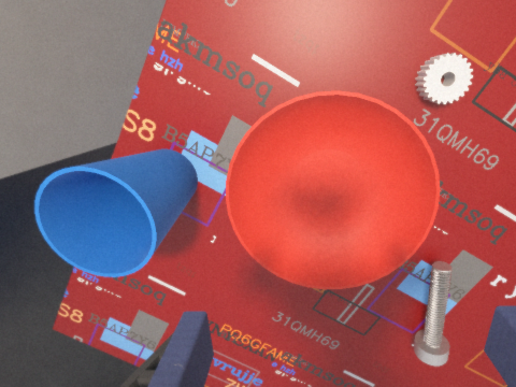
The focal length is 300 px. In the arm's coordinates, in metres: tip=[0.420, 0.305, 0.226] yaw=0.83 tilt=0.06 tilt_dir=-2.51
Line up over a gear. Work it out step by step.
Gear: pixel (450, 80)
Where the gripper would land: (327, 162)
Offset right in the picture ≈ 0.104 m
Offset up in the picture ≈ 0.075 m
Picture right, in the arm's axes = (cos(yaw), sin(yaw)) = (cos(0.83), sin(0.83)) = (0.675, 0.738)
Picture up, in the arm's axes = (-sin(yaw), cos(yaw)) = (-0.738, 0.675)
Move = offset right · picture right + offset up · picture up = 0.104 · (0.675, 0.738) + 0.075 · (-0.738, 0.675) = (0.015, 0.127) m
Goal = tip + move = (0.420, 0.305) + (0.015, 0.127) = (0.435, 0.432) m
Length of the move = √(0.015² + 0.127²) = 0.128 m
Already lined up (within 0.02 m)? 0.128 ≥ 0.02, so no
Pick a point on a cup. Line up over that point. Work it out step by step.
Cup: pixel (110, 213)
Where the gripper would land: (327, 162)
Offset right in the picture ≈ -0.199 m
Offset up in the picture ≈ -0.033 m
Picture right, in the arm's axes = (cos(yaw), sin(yaw)) = (cos(0.83), sin(0.83)) = (0.675, 0.738)
Picture up, in the arm's axes = (-sin(yaw), cos(yaw)) = (-0.738, 0.675)
Move = offset right · picture right + offset up · picture up = -0.199 · (0.675, 0.738) + (-0.033) · (-0.738, 0.675) = (-0.110, -0.169) m
Goal = tip + move = (0.420, 0.305) + (-0.110, -0.169) = (0.310, 0.136) m
Length of the move = √((-0.110)² + (-0.169)²) = 0.202 m
Already lined up (within 0.02 m)? 0.202 ≥ 0.02, so no
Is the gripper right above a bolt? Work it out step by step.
Bolt: pixel (432, 339)
Where the gripper would land: (327, 162)
Offset right in the picture ≈ 0.123 m
Offset up in the picture ≈ -0.204 m
Picture right, in the arm's axes = (cos(yaw), sin(yaw)) = (cos(0.83), sin(0.83)) = (0.675, 0.738)
Picture up, in the arm's axes = (-sin(yaw), cos(yaw)) = (-0.738, 0.675)
Move = offset right · picture right + offset up · picture up = 0.123 · (0.675, 0.738) + (-0.204) · (-0.738, 0.675) = (0.234, -0.047) m
Goal = tip + move = (0.420, 0.305) + (0.234, -0.047) = (0.654, 0.258) m
Length of the move = √(0.234² + (-0.047)²) = 0.239 m
Lined up (within 0.02 m)? 0.239 ≥ 0.02, so no
